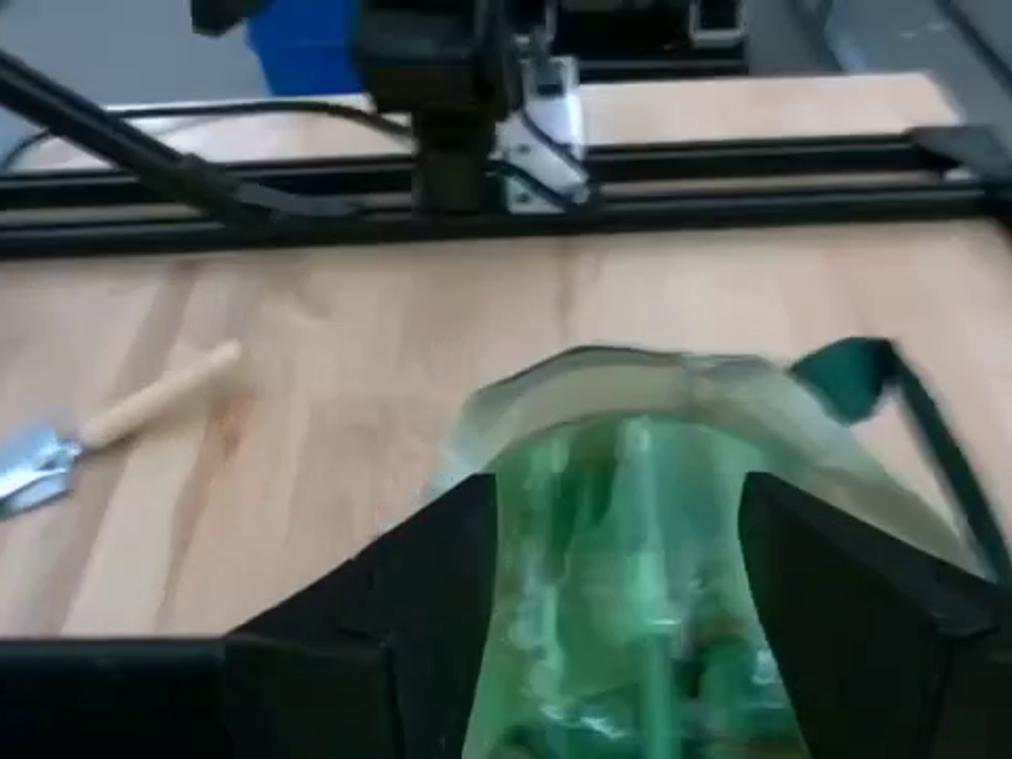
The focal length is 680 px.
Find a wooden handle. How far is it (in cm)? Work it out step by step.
Position in the image: (182, 386)
Edge pixels: (80, 442), (242, 351)
Apparent span = √((242 − 80)² + (442 − 351)²) = 186 px
Physical span ≈ 9.6 cm
Distance = focal length × physical span / apparent span = 680 × 9.6 / 186 = 35.1 cm
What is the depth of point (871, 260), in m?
0.437
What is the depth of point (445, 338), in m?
0.408
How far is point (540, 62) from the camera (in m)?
0.524
